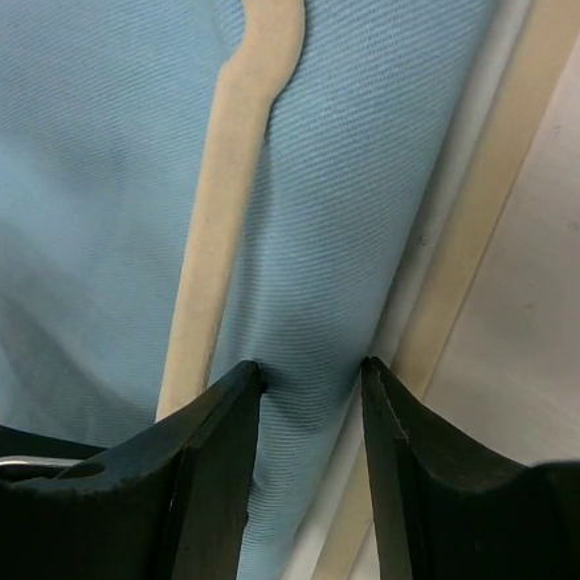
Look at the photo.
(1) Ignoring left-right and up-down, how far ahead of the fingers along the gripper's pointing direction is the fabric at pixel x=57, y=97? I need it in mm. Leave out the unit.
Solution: 96
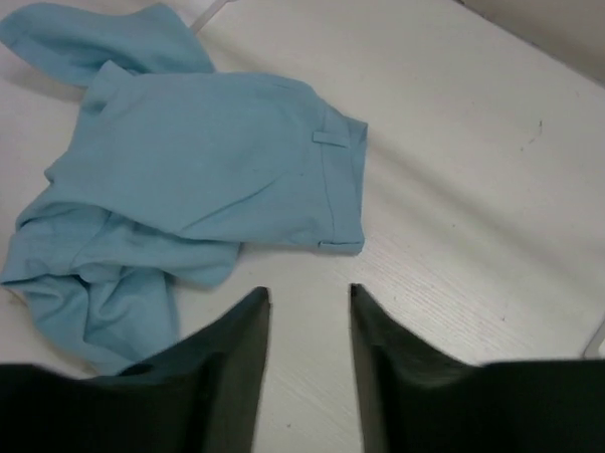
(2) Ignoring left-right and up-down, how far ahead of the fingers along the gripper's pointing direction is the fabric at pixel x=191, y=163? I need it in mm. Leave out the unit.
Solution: 240
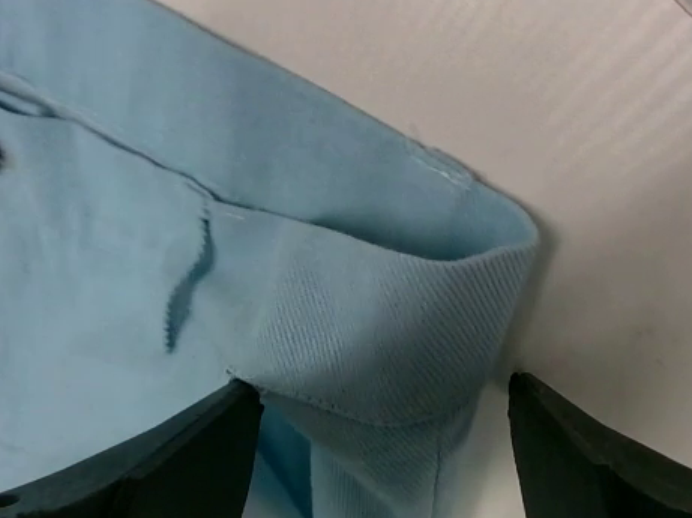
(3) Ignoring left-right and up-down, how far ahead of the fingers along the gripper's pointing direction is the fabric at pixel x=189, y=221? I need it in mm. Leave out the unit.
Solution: 47
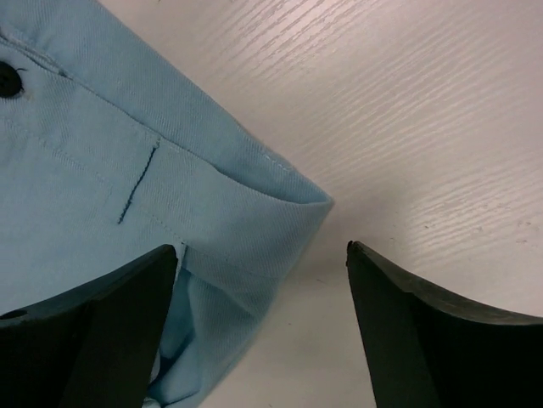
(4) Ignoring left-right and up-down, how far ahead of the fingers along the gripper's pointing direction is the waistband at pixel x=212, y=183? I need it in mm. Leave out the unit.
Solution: 36
